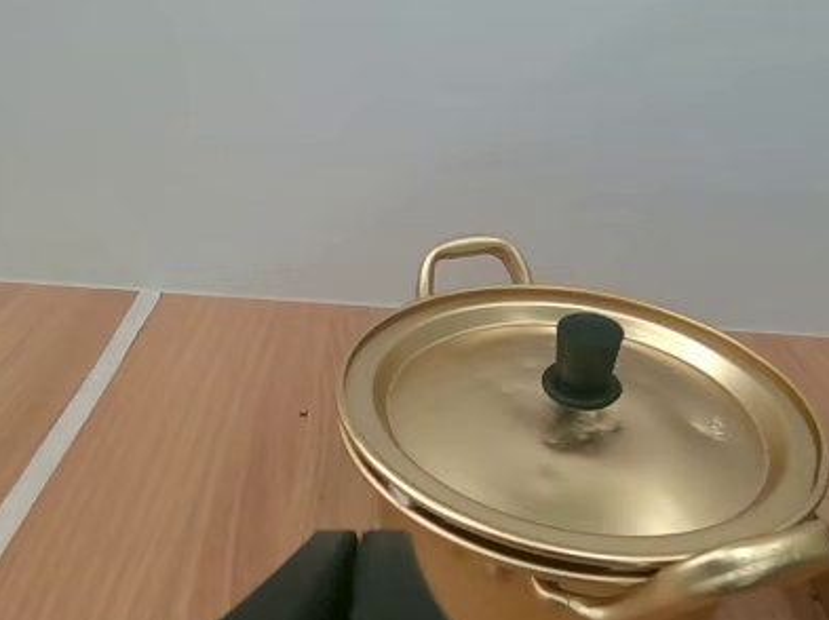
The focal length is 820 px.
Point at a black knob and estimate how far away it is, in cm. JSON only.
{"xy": [583, 380], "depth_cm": 27.9}
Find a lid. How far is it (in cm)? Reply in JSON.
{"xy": [576, 427], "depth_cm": 27.2}
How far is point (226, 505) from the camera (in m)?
0.336
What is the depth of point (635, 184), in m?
0.460
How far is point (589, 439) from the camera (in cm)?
26.8
